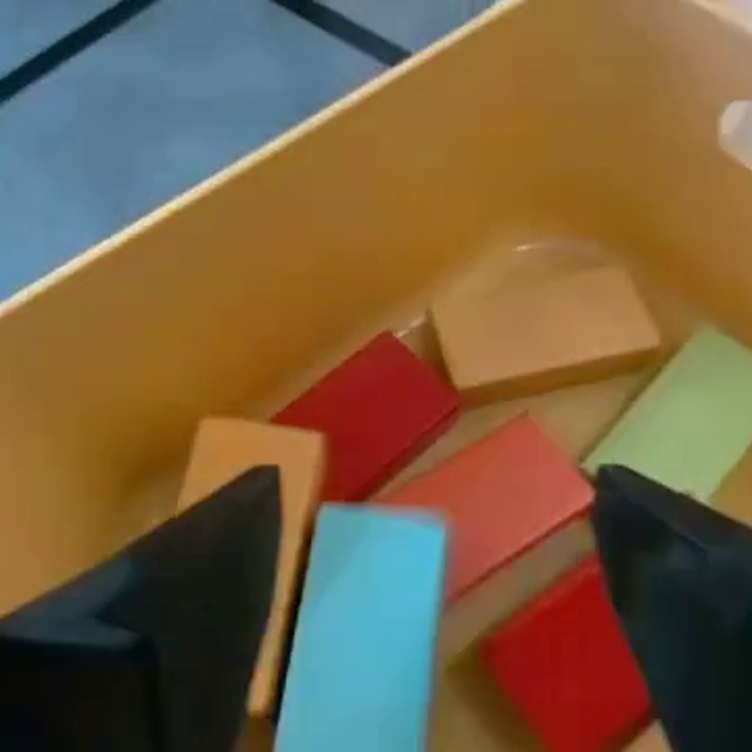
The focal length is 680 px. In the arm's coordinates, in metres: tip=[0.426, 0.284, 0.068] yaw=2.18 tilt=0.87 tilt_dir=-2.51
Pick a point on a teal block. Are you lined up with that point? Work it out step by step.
Teal block: pixel (366, 627)
Where the gripper would land, going straight down: (437, 560)
Gap right in the picture ≈ -0.014 m
Gap up in the picture ≈ -0.013 m
Picture right, in the arm's axes = (cos(yaw), sin(yaw)) = (cos(2.18), sin(2.18)) = (-0.572, 0.820)
Picture up, in the arm's axes = (-sin(yaw), cos(yaw)) = (-0.820, -0.572)
Move = gap right × picture right + gap up × picture up = -0.014 × (-0.572, 0.820) + (-0.013) × (-0.820, -0.572) = (0.019, -0.004) m
New position = tip + move = (0.426, 0.284) + (0.019, -0.004) = (0.445, 0.280) m
Length of the move = √(0.019² + (-0.004)²) = 0.019 m
Lined up (within 0.02 m)? 0.019 < 0.02, so yes
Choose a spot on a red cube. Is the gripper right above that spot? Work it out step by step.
Red cube: pixel (556, 654)
Where the gripper would land, going straight down: (437, 560)
Gap right in the picture ≈ 0.027 m
Gap up in the picture ≈ -0.017 m
Picture right, in the arm's axes = (cos(yaw), sin(yaw)) = (cos(2.18), sin(2.18)) = (-0.572, 0.820)
Picture up, in the arm's axes = (-sin(yaw), cos(yaw)) = (-0.820, -0.572)
Move = gap right × picture right + gap up × picture up = 0.027 × (-0.572, 0.820) + (-0.017) × (-0.820, -0.572) = (-0.002, 0.032) m
New position = tip + move = (0.426, 0.284) + (-0.002, 0.032) = (0.424, 0.316) m
Length of the move = √((-0.002)² + 0.032²) = 0.032 m
Lined up (within 0.02 m)? 0.032 ≥ 0.02, so no
